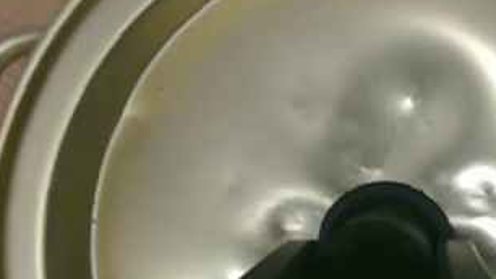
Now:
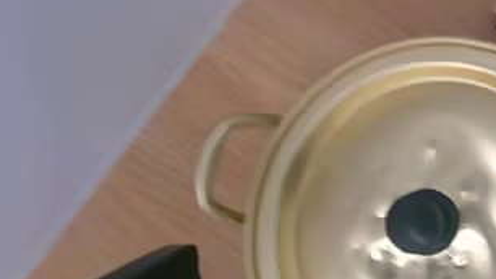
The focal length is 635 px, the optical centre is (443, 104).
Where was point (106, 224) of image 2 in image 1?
out of view
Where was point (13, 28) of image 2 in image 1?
out of view
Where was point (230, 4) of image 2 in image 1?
out of view
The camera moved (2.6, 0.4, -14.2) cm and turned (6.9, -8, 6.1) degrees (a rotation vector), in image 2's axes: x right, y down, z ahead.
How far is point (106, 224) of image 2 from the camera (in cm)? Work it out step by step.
In image 1: out of view, so can't triangulate
Estimated depth ≈ 38.8 cm
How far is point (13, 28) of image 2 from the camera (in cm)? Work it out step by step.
In image 1: out of view, so can't triangulate
Estimated depth ≈ 28.7 cm
